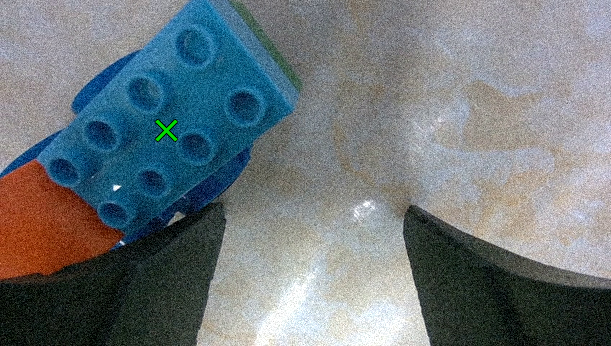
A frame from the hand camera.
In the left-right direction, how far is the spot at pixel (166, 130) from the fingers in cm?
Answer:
4.1 cm to the left
